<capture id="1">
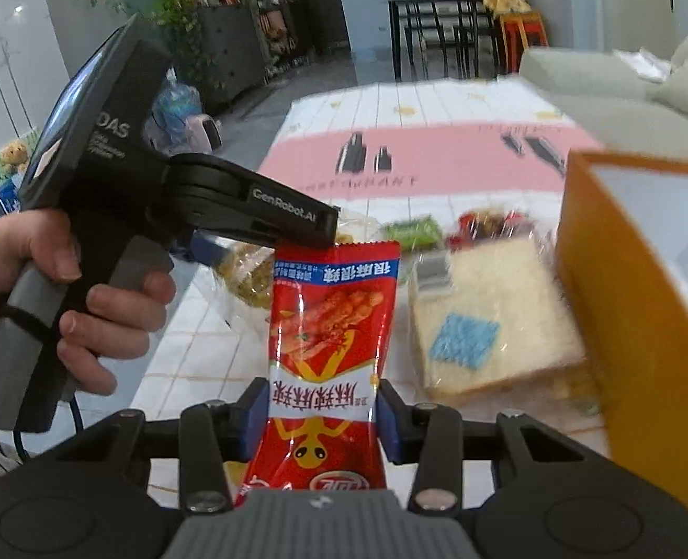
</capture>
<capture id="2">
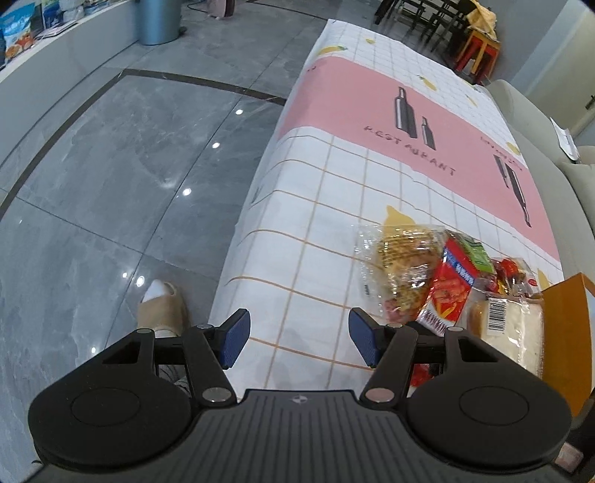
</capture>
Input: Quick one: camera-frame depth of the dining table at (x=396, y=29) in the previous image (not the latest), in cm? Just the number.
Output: 283.6
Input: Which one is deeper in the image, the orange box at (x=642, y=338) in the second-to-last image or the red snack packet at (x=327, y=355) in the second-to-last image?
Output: orange box
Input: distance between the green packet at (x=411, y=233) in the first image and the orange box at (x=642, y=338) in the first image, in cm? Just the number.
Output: 23.0
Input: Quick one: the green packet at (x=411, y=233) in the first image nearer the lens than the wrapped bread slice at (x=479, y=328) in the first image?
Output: No.
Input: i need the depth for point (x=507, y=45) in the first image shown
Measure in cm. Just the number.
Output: 229.6
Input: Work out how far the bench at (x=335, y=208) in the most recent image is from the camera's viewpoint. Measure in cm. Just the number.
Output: 27.9
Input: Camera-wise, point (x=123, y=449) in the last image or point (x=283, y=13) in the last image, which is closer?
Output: point (x=123, y=449) in the last image
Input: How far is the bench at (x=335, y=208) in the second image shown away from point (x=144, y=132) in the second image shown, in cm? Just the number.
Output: 79.6
